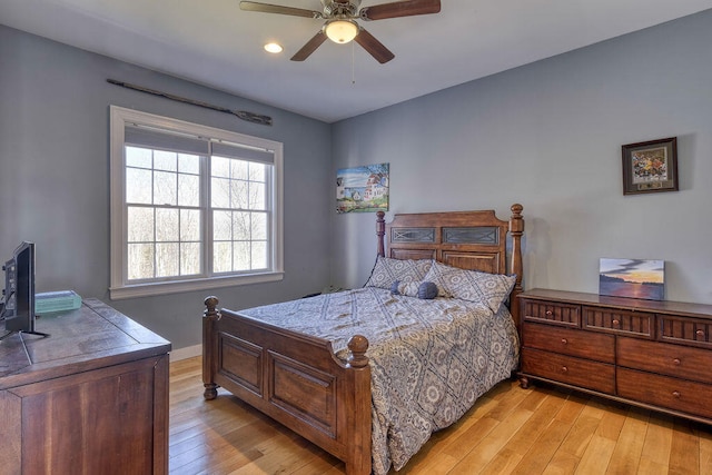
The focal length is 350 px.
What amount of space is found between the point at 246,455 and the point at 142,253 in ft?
7.39

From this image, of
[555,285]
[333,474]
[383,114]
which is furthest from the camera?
[383,114]

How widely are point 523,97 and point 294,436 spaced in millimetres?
3449

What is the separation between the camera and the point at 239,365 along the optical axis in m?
2.52

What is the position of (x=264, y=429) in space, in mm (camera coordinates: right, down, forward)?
(-607, 1273, 2314)

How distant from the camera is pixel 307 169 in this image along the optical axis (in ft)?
15.7

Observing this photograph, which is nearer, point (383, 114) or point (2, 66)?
point (2, 66)

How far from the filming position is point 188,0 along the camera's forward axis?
2330 millimetres

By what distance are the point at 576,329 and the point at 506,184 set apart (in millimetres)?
1464

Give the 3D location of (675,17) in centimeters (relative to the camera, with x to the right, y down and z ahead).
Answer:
(235, -162, 257)

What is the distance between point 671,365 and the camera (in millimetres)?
2271

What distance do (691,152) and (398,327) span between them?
2.48m

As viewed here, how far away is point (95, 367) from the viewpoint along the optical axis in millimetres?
1270

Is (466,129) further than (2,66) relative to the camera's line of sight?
Yes

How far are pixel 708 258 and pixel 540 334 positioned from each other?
4.04 feet

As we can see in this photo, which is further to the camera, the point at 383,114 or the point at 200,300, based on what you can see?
the point at 383,114

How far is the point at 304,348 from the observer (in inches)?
78.8

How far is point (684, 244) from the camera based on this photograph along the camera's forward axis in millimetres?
2551

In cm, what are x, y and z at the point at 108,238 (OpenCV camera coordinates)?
(-222, 1, 314)

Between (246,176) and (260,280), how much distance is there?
4.18ft

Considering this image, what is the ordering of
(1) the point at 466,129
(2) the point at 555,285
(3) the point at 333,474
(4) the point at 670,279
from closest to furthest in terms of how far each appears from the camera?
(3) the point at 333,474, (4) the point at 670,279, (2) the point at 555,285, (1) the point at 466,129

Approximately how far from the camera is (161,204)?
11.5ft

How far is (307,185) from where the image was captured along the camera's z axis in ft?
15.7
